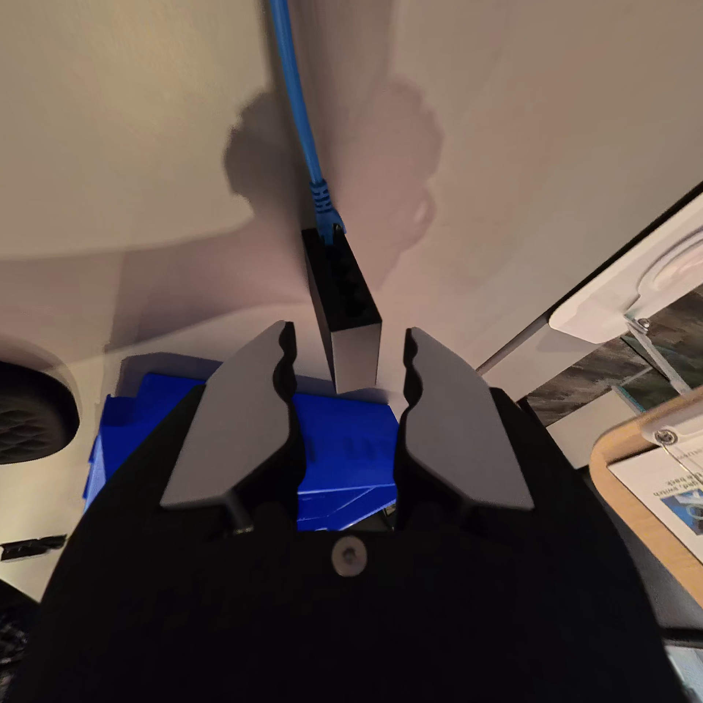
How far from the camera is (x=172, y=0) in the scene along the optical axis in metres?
0.099

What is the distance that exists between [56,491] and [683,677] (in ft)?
16.707

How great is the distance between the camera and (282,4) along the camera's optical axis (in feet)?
0.325

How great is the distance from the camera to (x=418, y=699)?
3.6 centimetres

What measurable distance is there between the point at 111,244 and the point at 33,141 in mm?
45

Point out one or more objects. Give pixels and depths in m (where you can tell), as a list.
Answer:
- black switch (342, 289): 0.143 m
- blue bin (342, 449): 0.282 m
- blue ethernet cord (300, 114)

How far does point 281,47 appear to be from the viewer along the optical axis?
0.107 metres

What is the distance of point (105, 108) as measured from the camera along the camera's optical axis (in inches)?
4.51

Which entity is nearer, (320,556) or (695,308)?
(320,556)

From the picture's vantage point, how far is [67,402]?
224 millimetres

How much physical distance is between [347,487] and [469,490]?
211 mm

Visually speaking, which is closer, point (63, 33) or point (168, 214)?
point (63, 33)

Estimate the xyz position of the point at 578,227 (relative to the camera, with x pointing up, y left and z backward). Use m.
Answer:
(0.095, -0.174, -0.226)

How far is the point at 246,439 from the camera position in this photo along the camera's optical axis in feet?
0.239

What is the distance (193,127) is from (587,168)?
22.8cm

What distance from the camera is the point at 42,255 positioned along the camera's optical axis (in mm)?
148

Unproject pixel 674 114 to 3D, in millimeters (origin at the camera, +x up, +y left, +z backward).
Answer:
(140, -191, -174)

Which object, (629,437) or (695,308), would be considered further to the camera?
(695,308)
